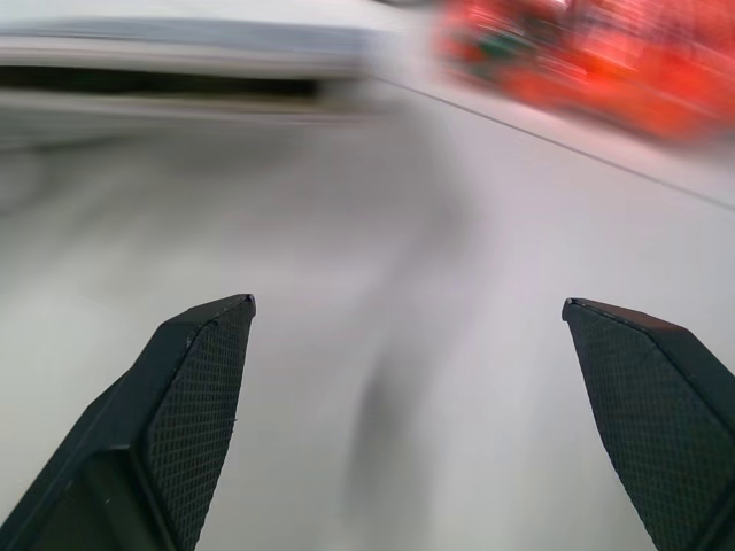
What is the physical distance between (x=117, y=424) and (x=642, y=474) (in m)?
0.079

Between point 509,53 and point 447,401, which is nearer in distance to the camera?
point 447,401

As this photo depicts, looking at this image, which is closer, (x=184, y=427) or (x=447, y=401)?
(x=184, y=427)

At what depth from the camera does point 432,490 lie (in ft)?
0.402

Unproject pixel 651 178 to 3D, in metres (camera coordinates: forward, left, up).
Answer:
(0.213, -0.137, 0.046)

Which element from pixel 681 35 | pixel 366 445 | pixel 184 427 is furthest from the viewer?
pixel 681 35

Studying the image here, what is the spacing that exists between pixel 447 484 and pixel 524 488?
2.0 centimetres

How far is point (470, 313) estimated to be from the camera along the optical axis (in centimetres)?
15.8

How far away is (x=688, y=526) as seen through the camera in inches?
2.45

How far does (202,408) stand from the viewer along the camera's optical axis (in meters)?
0.072

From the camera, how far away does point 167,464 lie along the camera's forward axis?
61mm

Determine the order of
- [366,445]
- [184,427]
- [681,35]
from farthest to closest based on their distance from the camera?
1. [681,35]
2. [366,445]
3. [184,427]

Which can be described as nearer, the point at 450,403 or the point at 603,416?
the point at 603,416

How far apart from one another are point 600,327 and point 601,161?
16.4 centimetres

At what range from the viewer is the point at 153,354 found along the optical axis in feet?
0.223

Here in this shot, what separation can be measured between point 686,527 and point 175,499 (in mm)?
71

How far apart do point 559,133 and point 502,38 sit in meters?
0.057

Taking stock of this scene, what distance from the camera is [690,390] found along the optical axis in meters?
0.063

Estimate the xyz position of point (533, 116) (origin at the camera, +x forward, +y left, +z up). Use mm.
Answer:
(242, -92, 85)

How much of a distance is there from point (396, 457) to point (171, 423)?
0.081 metres

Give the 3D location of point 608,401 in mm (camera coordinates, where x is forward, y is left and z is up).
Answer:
(84, -46, -23)

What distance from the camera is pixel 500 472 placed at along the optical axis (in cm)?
12.4

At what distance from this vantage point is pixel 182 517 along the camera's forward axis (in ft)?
0.208
